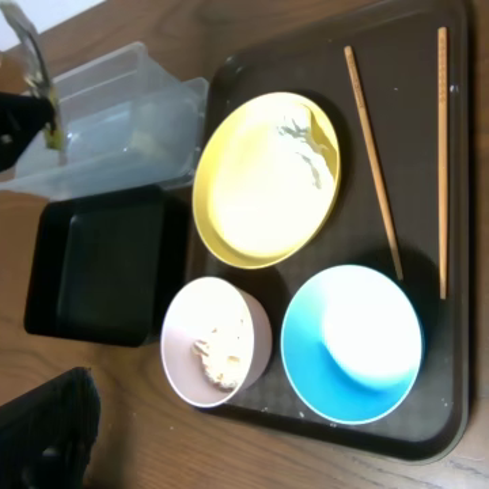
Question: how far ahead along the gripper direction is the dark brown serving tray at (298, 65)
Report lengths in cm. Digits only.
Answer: 43.3

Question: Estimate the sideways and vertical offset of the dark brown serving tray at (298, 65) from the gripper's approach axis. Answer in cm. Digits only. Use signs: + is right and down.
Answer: (-1.3, -4.8)

